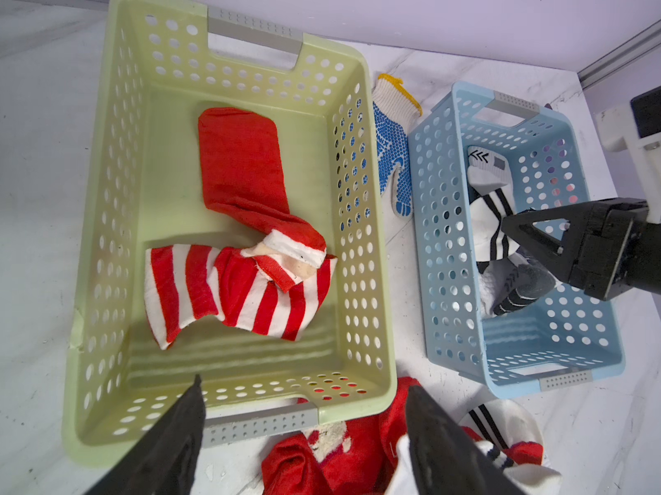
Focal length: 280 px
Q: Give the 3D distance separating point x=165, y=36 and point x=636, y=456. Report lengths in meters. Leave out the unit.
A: 0.769
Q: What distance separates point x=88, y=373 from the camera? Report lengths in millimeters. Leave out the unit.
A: 156
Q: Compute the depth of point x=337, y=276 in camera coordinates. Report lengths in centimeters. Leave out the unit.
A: 30.0
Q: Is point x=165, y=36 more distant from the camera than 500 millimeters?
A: No
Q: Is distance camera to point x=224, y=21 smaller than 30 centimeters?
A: Yes
